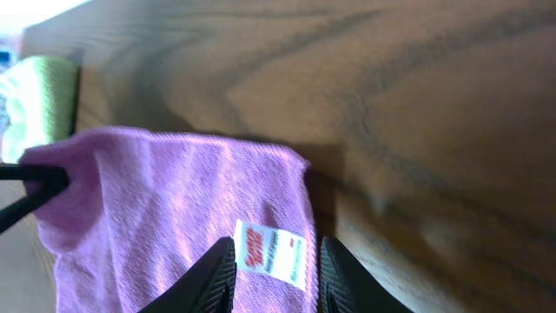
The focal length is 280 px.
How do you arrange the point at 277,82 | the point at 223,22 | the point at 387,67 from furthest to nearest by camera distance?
the point at 223,22
the point at 277,82
the point at 387,67

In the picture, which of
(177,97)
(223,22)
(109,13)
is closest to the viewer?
(223,22)

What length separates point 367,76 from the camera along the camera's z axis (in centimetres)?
11.7

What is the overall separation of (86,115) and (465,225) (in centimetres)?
36.1

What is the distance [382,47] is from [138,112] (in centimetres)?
20.3

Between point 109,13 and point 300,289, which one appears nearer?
point 300,289

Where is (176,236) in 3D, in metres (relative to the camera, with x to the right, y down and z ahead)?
(-0.063, 0.052, 0.180)

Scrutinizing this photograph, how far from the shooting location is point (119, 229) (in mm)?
207

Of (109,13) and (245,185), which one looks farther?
(109,13)

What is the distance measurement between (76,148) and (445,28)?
9.65 inches

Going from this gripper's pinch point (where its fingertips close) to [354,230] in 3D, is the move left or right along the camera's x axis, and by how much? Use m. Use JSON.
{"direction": "right", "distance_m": 0.032}

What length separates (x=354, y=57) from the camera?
0.398ft

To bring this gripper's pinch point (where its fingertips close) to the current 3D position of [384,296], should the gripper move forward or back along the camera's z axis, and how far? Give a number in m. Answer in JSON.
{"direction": "back", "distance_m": 0.037}

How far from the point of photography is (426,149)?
0.330 feet

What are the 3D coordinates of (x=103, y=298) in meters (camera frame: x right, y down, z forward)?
(-0.140, 0.117, 0.227)

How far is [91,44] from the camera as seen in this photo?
0.33 meters

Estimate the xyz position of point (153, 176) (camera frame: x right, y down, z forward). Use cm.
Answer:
(-8.6, 1.5, 19.8)

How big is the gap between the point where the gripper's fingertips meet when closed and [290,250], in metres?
0.03

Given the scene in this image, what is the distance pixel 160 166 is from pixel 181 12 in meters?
0.12

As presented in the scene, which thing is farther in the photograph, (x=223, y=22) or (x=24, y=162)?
(x=24, y=162)

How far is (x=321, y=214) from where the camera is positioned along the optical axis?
4.87 inches

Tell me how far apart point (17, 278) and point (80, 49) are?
1.203ft

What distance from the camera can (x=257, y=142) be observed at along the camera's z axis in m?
0.15

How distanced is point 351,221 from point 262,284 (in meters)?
0.05

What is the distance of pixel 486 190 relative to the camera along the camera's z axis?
8.9 centimetres

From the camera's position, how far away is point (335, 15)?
129 mm

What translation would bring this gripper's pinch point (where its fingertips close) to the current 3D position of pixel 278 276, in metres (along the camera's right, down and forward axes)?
(0.002, 0.021, 0.035)
